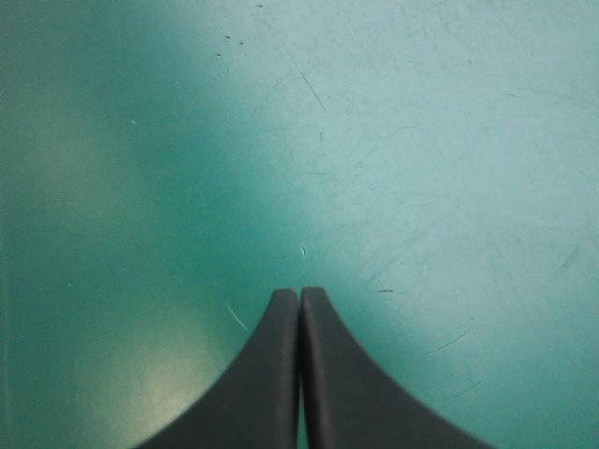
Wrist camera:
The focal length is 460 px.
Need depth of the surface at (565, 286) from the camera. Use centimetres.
It's about 24.3 centimetres away.
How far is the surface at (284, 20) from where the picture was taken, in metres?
About 0.295 metres.
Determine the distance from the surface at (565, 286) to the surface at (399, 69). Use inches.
Close to 5.9 inches.
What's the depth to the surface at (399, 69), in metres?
The depth is 0.279 metres.
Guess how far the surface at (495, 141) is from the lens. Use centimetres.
Its depth is about 26.3 centimetres.
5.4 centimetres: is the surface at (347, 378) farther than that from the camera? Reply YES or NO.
YES
